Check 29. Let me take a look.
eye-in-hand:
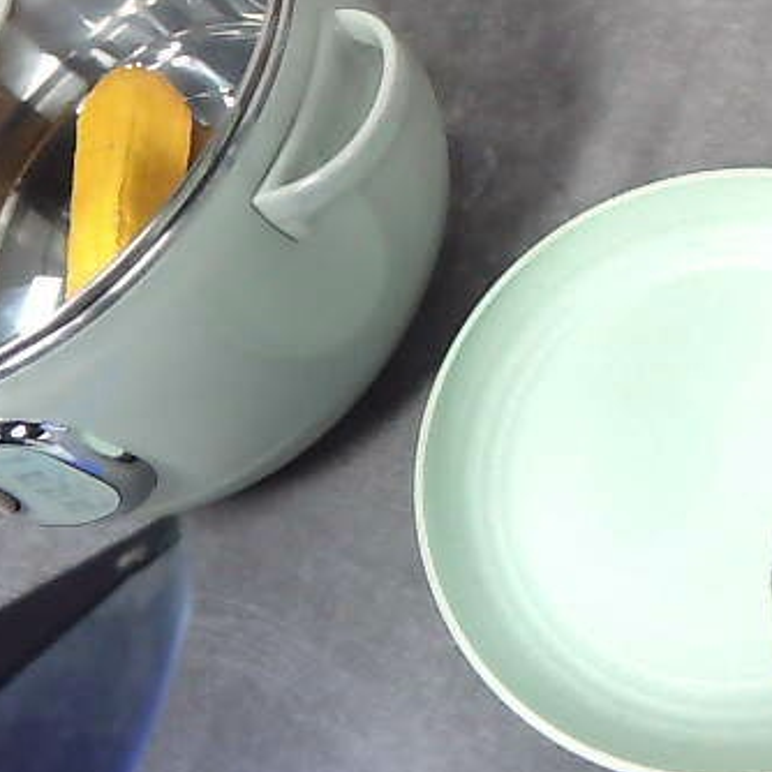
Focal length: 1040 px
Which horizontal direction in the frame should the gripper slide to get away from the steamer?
Right
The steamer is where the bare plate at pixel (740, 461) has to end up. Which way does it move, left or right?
Left
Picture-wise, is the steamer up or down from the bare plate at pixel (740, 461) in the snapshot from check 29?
Up
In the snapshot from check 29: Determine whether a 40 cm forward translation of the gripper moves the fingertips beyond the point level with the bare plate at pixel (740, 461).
Yes
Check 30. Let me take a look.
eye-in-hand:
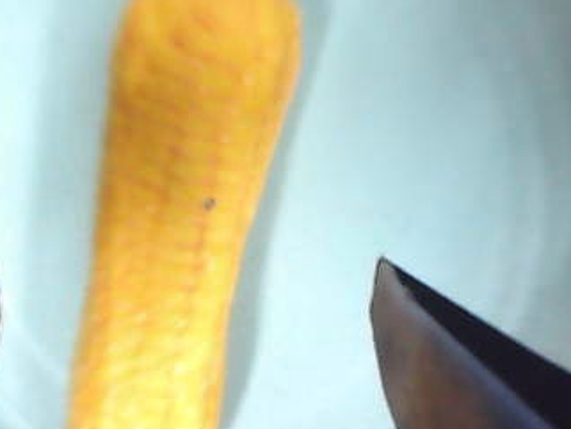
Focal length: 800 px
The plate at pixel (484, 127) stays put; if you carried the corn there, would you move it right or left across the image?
Right
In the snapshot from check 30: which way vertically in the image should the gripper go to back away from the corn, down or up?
Down
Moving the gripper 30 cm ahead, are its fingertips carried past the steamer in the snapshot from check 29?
Yes
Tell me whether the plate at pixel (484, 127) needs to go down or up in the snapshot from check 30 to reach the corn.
Up
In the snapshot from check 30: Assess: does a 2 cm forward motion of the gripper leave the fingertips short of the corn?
Yes
